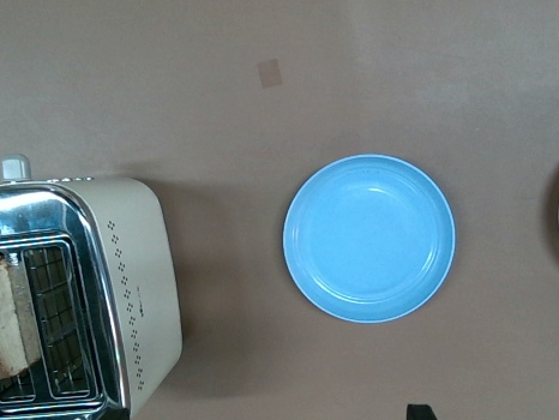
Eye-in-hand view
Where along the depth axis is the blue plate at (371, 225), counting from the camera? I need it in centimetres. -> 55.4 cm from the camera.
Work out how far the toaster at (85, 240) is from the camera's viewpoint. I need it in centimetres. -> Depth: 39.6 cm.
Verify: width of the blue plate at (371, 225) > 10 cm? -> Yes.
